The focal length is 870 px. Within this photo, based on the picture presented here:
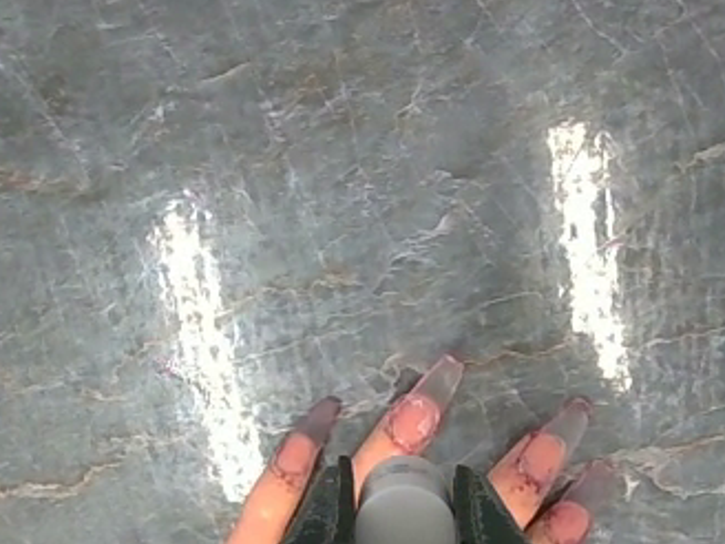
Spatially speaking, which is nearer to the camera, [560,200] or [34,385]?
[560,200]

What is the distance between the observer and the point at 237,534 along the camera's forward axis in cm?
20.4

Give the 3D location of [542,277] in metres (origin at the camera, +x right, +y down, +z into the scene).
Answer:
(0.041, 0.001, 0.196)

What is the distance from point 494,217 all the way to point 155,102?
79mm

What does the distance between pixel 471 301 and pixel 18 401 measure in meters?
0.115

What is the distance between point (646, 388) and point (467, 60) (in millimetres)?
85

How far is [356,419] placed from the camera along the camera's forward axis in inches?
8.22

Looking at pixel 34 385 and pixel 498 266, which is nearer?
pixel 498 266

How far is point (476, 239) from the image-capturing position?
0.196 metres

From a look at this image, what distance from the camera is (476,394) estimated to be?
0.204 metres

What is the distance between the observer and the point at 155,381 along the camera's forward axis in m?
0.213

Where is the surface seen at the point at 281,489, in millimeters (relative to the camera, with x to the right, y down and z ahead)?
(-19, 51, 201)

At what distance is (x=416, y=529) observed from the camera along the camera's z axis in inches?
5.14

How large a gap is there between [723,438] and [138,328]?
0.469 feet

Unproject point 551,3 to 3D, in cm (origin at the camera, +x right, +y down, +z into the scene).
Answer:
(3.9, -5.5, 18.3)

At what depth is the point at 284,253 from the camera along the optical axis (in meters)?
0.202

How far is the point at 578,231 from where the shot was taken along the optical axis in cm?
19.2

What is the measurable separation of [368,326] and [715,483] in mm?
93

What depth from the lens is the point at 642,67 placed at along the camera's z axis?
7.22 inches
